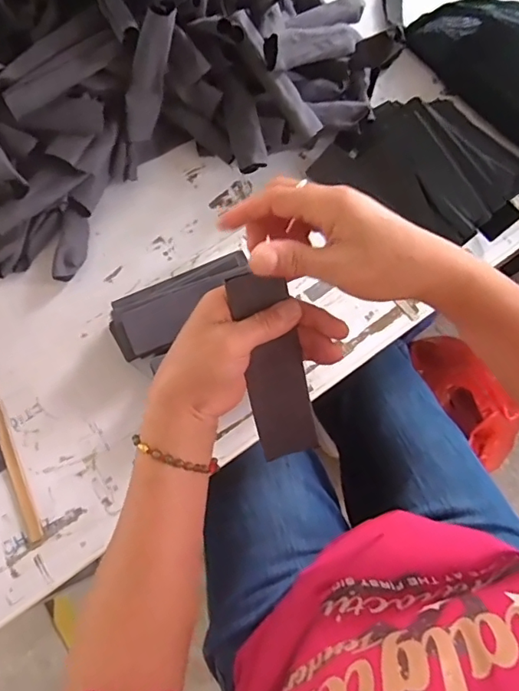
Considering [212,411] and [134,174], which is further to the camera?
[134,174]

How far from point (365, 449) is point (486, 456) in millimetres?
608

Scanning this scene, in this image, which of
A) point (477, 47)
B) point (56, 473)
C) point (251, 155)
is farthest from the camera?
point (477, 47)

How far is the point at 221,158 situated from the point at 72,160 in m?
0.176

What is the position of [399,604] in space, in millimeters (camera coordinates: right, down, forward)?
(96, 179, 367)

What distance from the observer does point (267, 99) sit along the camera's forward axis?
574 millimetres

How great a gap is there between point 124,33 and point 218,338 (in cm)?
37.1

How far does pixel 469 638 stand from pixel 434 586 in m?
0.103

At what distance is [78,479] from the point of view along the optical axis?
20.30 inches

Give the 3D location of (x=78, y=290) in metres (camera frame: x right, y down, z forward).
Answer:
(-0.206, -0.063, 0.573)

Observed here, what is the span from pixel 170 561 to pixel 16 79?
19.06 inches

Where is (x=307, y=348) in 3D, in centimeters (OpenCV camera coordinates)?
(3.4, 0.1, 38.0)

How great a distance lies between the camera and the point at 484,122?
65.4 centimetres

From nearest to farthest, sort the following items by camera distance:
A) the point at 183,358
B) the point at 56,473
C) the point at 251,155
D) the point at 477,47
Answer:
the point at 183,358
the point at 56,473
the point at 251,155
the point at 477,47

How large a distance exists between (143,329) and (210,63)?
0.996ft

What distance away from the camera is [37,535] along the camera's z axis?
501 millimetres

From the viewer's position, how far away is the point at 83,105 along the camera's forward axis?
55.1 cm

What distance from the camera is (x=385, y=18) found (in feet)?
2.326

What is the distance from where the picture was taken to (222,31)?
1.668 feet

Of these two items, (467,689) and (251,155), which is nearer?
(467,689)

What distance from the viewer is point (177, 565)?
34.3 cm

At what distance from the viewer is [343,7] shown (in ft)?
2.056

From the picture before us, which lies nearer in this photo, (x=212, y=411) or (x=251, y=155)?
(x=212, y=411)
